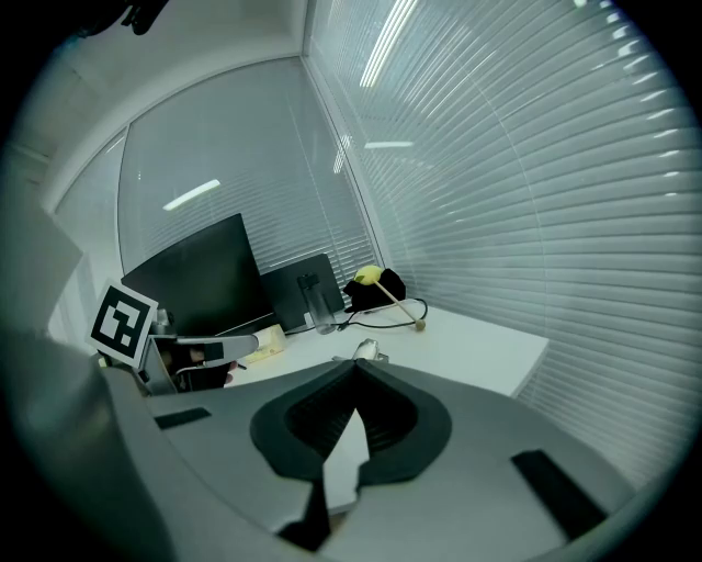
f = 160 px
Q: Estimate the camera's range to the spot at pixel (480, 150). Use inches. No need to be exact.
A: About 8 in.
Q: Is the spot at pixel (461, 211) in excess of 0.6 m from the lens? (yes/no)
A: No
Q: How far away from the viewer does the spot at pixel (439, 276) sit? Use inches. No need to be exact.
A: It's roughly 18 in from the lens.
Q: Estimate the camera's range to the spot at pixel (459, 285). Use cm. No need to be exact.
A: Close to 39 cm.
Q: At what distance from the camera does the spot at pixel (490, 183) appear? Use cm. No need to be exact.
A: Somewhere near 22 cm.
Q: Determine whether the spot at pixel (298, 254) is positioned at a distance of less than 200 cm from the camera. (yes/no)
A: Yes
